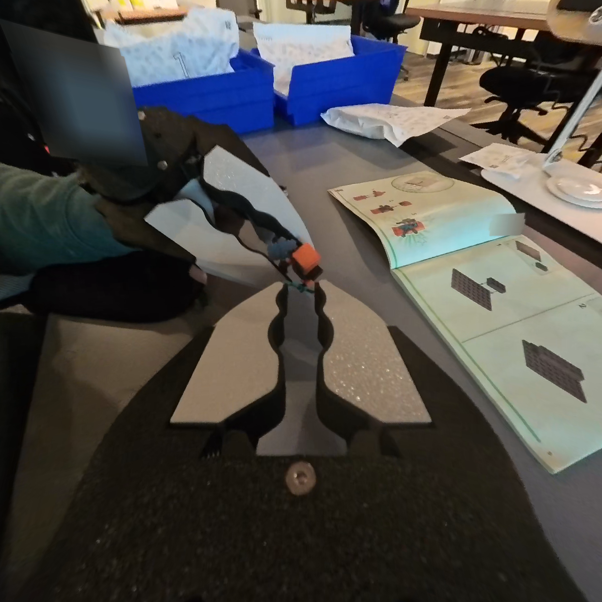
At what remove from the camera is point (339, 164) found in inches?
17.56

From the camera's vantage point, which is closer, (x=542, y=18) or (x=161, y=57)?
(x=161, y=57)

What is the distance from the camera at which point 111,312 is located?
24.8cm

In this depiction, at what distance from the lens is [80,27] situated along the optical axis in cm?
11.2

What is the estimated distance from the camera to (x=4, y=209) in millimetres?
243

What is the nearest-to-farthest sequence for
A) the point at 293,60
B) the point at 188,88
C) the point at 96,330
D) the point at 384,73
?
the point at 96,330
the point at 188,88
the point at 384,73
the point at 293,60

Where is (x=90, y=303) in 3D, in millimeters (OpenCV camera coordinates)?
(-209, 2, 250)

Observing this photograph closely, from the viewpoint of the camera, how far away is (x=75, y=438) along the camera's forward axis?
190 mm

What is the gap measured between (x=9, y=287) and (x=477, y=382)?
55.3 cm

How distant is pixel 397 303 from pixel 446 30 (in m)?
2.278

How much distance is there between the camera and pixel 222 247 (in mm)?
147

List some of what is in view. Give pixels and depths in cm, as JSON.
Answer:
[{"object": "orange block", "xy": [306, 257], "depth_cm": 14.0}, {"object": "grey table", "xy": [342, 156], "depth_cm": 46.3}]

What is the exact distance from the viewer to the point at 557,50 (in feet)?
3.767

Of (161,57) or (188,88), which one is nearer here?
(188,88)

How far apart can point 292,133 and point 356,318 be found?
0.566 meters

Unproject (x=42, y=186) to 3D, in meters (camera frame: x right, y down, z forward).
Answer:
(-0.247, -0.109, 0.242)

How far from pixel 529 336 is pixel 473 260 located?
98 millimetres

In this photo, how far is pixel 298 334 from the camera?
0.238 m
